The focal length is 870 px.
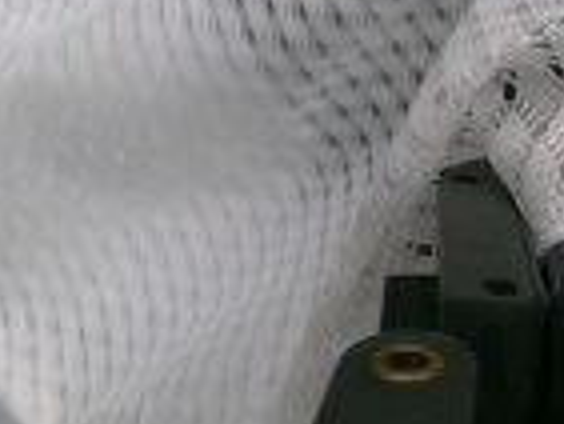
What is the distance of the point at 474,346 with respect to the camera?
0.268 ft

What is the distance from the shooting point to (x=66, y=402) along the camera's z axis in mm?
188

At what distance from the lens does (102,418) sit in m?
0.184

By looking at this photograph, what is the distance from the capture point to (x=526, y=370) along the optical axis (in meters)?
0.082

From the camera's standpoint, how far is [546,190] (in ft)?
0.316

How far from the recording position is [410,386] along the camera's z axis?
0.070 m

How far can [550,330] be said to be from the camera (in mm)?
84

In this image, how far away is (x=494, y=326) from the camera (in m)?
0.081

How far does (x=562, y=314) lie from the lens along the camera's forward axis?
8.2 cm
